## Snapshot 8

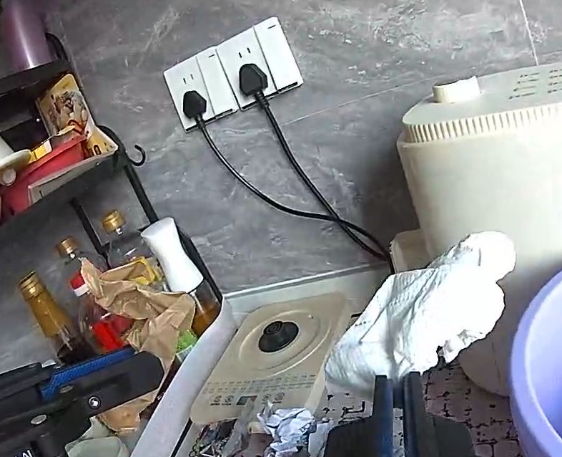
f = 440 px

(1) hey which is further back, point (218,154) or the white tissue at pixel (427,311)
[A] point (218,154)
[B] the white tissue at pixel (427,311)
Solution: [A]
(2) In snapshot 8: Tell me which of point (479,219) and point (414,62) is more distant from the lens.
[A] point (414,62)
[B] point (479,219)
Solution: [A]
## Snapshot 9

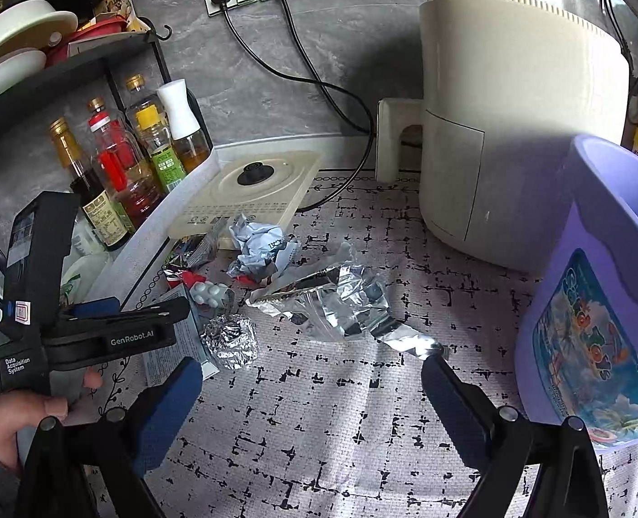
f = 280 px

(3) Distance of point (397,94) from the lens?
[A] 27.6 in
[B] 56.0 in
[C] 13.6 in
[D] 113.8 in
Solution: [C]
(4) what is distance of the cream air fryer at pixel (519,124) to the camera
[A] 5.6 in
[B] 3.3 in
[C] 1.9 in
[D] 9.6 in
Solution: [A]
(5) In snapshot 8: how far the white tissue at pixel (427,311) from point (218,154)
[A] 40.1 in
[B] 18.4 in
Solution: [B]
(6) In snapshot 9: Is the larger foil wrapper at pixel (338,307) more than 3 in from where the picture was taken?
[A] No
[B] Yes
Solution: [B]
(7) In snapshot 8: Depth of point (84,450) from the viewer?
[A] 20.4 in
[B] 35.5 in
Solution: [A]
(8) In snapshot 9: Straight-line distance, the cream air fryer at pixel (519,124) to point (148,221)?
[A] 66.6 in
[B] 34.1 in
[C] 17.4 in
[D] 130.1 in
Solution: [C]
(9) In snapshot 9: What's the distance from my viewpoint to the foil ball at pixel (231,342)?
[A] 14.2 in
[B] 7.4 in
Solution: [B]
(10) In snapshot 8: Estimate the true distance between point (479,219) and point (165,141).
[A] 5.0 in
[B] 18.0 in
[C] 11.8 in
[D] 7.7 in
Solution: [B]
